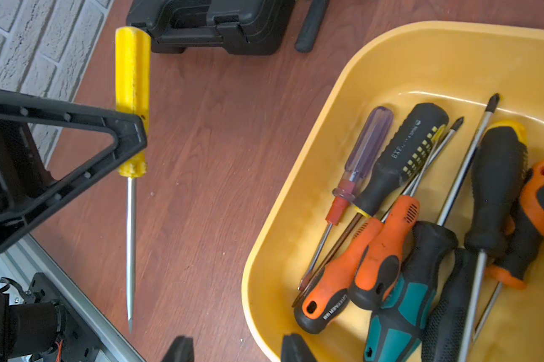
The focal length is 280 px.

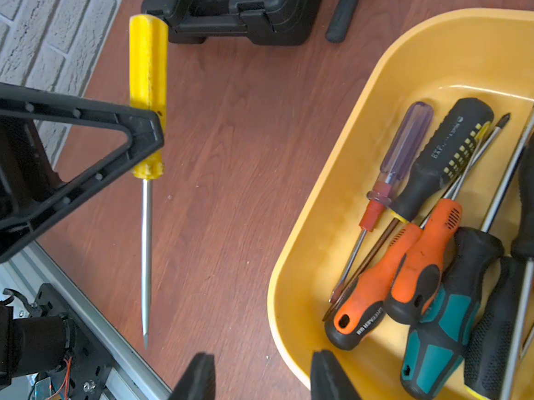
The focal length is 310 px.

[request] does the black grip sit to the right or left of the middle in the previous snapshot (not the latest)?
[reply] right
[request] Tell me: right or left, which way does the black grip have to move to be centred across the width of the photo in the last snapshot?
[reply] left
